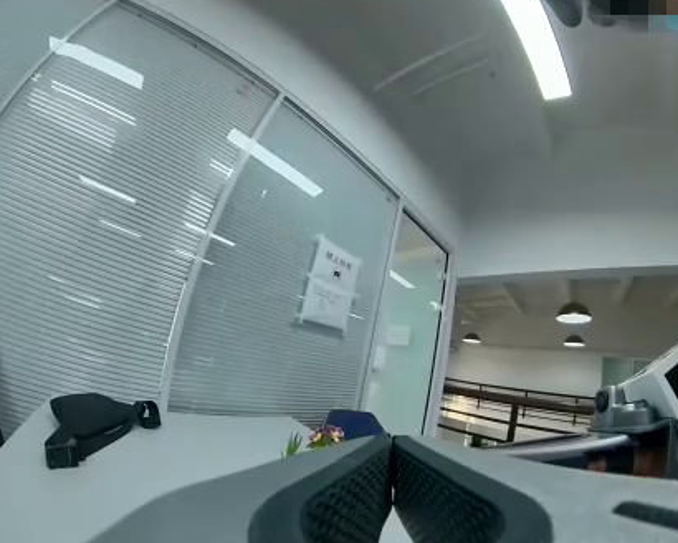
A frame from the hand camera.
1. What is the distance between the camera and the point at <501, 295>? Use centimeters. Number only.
372.4
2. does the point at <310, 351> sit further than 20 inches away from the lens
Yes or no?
Yes.
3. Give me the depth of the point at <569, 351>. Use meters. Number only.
2.967
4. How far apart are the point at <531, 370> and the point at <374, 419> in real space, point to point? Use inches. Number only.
151.5
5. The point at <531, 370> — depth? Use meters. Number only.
3.256
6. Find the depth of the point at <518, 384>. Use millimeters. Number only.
3234
